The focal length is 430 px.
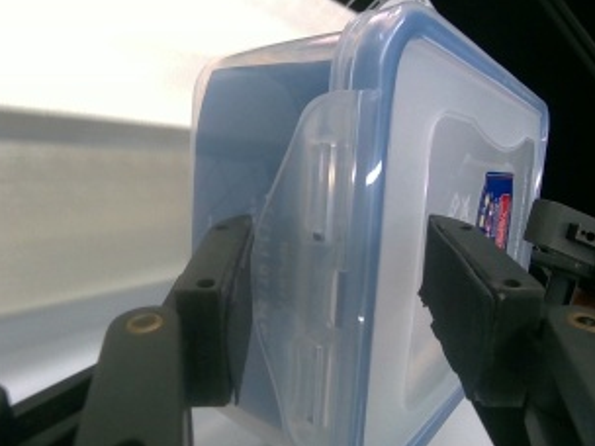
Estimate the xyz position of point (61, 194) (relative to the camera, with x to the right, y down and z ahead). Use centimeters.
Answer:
(-17.3, -2.1, 31.2)

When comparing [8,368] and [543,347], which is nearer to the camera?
[543,347]

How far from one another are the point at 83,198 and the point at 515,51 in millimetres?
1133

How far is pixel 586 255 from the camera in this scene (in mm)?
219

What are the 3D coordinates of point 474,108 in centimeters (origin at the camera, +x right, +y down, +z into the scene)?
(7.7, -5.0, 18.5)

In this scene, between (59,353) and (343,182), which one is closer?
(343,182)

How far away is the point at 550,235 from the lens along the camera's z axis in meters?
0.214

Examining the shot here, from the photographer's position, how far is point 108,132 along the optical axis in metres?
0.365

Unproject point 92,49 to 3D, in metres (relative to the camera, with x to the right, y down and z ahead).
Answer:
(-0.183, -0.155, 0.380)

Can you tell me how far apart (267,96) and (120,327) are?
7.7 cm

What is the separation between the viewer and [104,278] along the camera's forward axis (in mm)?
305

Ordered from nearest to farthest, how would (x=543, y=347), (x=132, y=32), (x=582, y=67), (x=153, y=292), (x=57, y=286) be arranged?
(x=543, y=347), (x=57, y=286), (x=153, y=292), (x=132, y=32), (x=582, y=67)

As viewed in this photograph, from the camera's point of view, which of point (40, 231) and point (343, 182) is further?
point (40, 231)

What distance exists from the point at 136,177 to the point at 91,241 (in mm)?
76

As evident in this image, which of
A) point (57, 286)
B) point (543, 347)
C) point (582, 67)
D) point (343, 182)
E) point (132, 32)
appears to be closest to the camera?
point (543, 347)

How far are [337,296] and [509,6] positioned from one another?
125.6 centimetres

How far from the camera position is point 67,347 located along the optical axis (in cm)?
27.7

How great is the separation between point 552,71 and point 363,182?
3.895 ft

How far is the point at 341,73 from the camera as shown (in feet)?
0.310

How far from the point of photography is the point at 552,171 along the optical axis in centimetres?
107.9

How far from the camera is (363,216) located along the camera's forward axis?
0.092 meters

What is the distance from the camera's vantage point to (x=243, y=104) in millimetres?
130

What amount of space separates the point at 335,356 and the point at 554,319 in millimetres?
47
